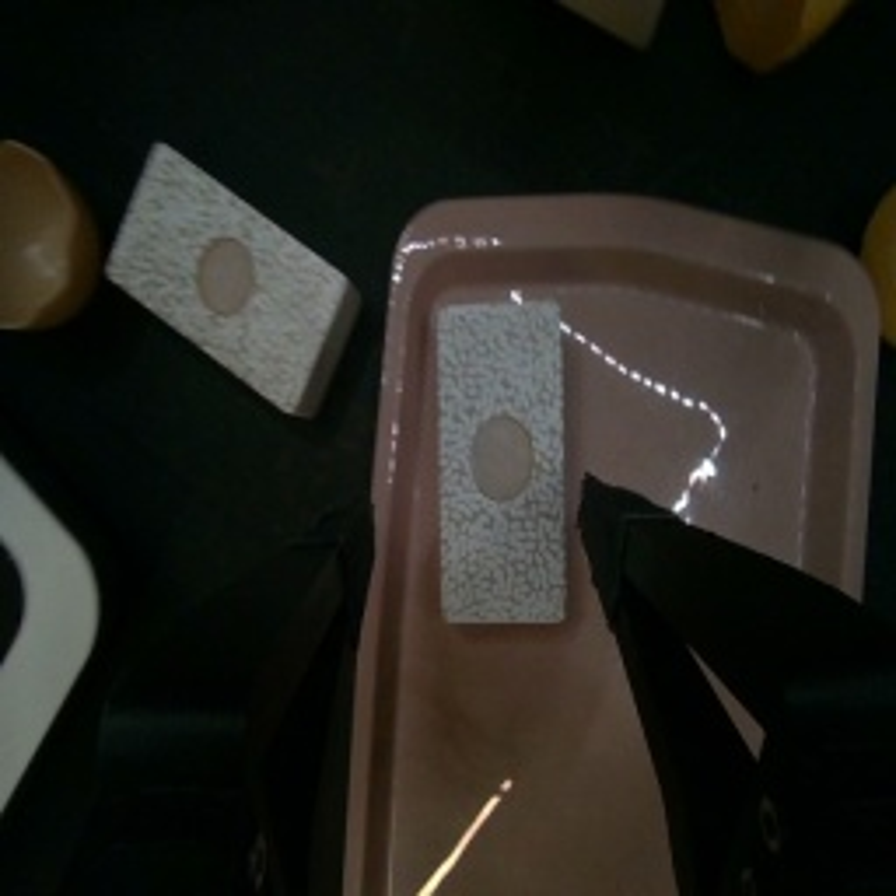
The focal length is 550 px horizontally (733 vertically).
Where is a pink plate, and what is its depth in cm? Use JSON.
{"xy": [750, 456], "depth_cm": 17.1}
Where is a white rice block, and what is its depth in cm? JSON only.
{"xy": [498, 463], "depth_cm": 15.9}
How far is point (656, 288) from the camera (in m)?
0.173
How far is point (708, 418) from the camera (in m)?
0.172
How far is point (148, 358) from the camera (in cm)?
18.9
